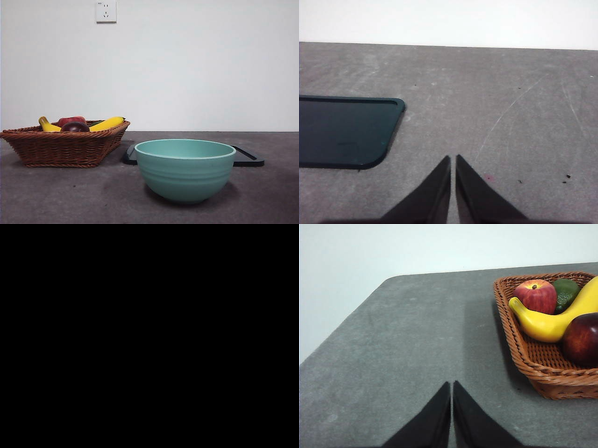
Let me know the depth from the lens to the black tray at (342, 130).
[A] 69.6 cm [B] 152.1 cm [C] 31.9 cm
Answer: [C] 31.9 cm
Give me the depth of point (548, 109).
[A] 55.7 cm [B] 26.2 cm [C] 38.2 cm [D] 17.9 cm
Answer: [C] 38.2 cm
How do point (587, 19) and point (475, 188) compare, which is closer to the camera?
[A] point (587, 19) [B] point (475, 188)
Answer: [B] point (475, 188)
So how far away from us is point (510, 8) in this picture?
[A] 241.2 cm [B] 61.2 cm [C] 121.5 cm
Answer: [B] 61.2 cm
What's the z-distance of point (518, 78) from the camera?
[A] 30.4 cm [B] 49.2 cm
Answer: [B] 49.2 cm
